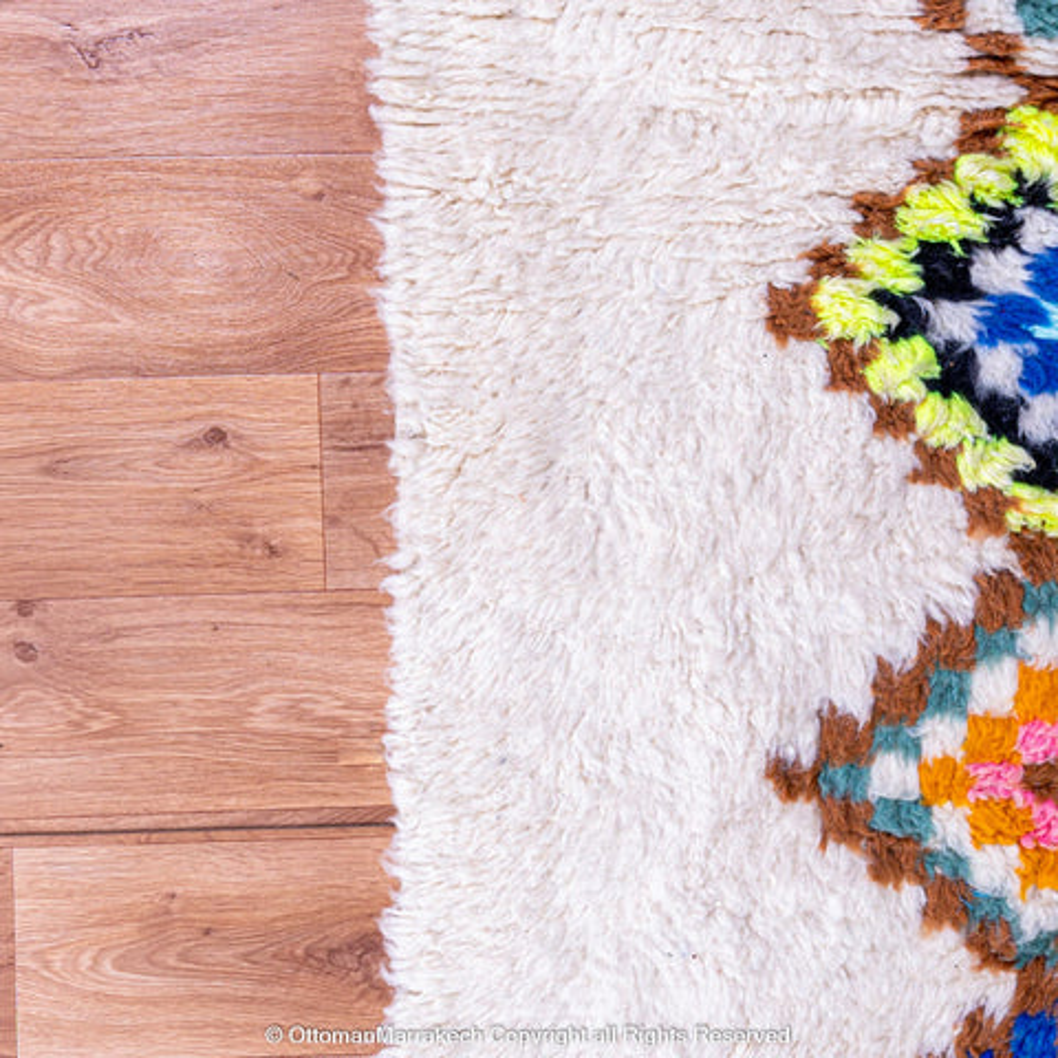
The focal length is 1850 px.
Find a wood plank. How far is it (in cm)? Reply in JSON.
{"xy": [355, 479], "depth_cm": 166.3}
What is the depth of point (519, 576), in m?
1.654
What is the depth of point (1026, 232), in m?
1.663
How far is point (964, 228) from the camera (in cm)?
166.1
